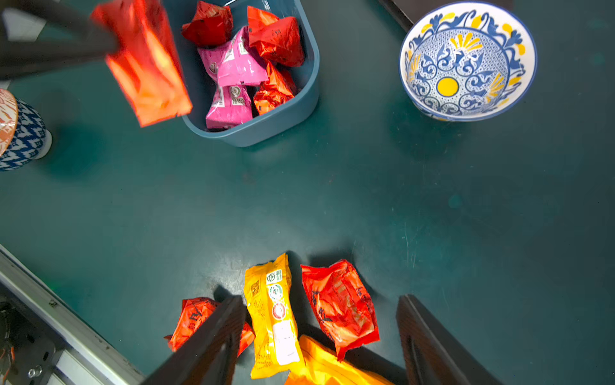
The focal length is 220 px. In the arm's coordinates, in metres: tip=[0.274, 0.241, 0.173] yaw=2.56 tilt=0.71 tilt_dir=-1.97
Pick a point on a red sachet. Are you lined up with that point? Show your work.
Red sachet: pixel (338, 295)
Spot straight below the gripper: (334, 274)
Error right in the image: about 0.003 m
Error up in the image: about -0.019 m
Image right, in the arm's axes = (cos(yaw), sin(yaw)) = (cos(2.56), sin(2.56)) = (-0.836, 0.549)
Image up, in the arm's axes = (-sin(yaw), cos(yaw)) = (-0.549, -0.836)
Move = error right * image right + error up * image up = 0.003 * (-0.836, 0.549) + (-0.019) * (-0.549, -0.836) = (0.008, 0.018) m
New position = tip + move = (0.274, 0.241) + (0.008, 0.018) = (0.282, 0.259) m
Distance to move = sqrt(0.008^2 + 0.018^2) = 0.01970 m
Lined up (within 0.02 m)? 0.01970 < 0.02, so yes
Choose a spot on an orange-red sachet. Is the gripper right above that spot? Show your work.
Orange-red sachet: pixel (144, 66)
Spot straight below the gripper: (334, 274)
Error right in the image: about -0.152 m
Error up in the image: about 0.164 m
Image right, in the arm's axes = (cos(yaw), sin(yaw)) = (cos(2.56), sin(2.56)) = (-0.836, 0.549)
Image up, in the arm's axes = (-sin(yaw), cos(yaw)) = (-0.549, -0.836)
Move = error right * image right + error up * image up = -0.152 * (-0.836, 0.549) + 0.164 * (-0.549, -0.836) = (0.037, -0.221) m
New position = tip + move = (0.274, 0.241) + (0.037, -0.221) = (0.311, 0.020) m
Distance to move = sqrt(0.037^2 + (-0.221)^2) = 0.224 m
Lined up (within 0.02 m)? 0.224 >= 0.02, so no
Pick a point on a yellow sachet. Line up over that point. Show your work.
Yellow sachet: pixel (278, 356)
Spot straight below the gripper: (334, 274)
Error right in the image: about -0.058 m
Error up in the image: about -0.074 m
Image right, in the arm's axes = (cos(yaw), sin(yaw)) = (cos(2.56), sin(2.56)) = (-0.836, 0.549)
Image up, in the arm's axes = (-sin(yaw), cos(yaw)) = (-0.549, -0.836)
Move = error right * image right + error up * image up = -0.058 * (-0.836, 0.549) + (-0.074) * (-0.549, -0.836) = (0.089, 0.030) m
New position = tip + move = (0.274, 0.241) + (0.089, 0.030) = (0.363, 0.271) m
Distance to move = sqrt(0.089^2 + 0.030^2) = 0.094 m
Lined up before the move (within 0.02 m)? 0.094 >= 0.02, so no
